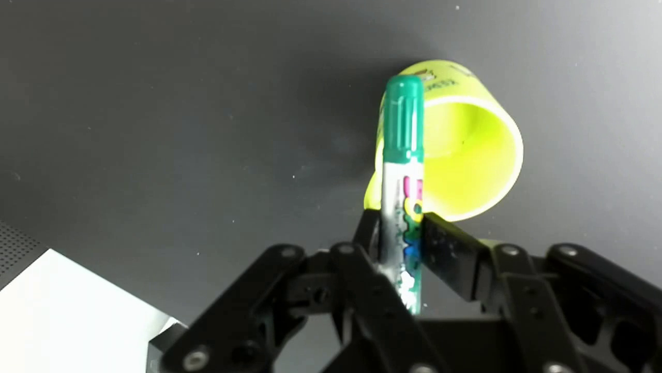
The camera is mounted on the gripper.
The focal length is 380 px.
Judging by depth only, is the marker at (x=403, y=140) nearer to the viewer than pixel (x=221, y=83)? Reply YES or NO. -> YES
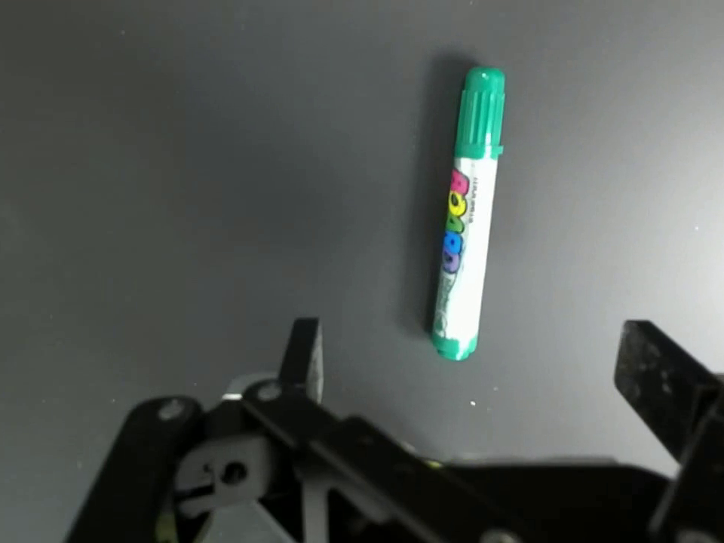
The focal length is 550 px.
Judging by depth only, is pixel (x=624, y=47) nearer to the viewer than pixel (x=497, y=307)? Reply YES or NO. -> YES
